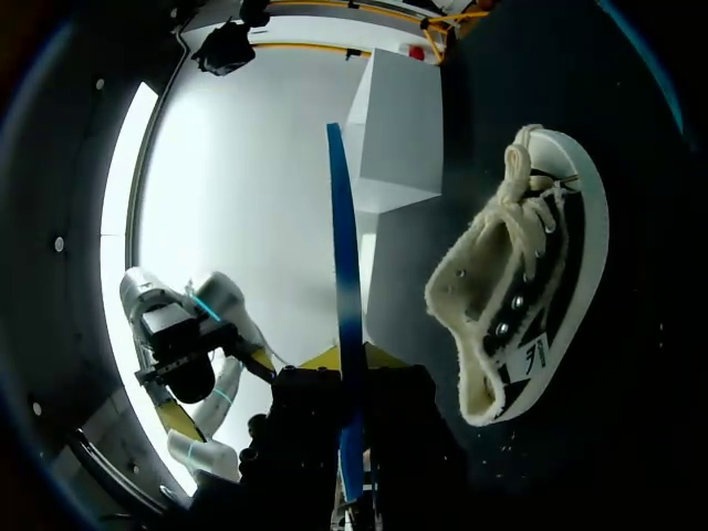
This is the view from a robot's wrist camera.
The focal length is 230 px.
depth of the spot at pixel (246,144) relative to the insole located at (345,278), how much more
It's 4.2 ft deeper.
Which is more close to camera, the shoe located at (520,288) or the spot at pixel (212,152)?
The shoe located at (520,288) is closer to the camera.
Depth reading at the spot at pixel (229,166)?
I'd say 4.5 ft.
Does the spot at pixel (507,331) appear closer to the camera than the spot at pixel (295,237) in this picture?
yes
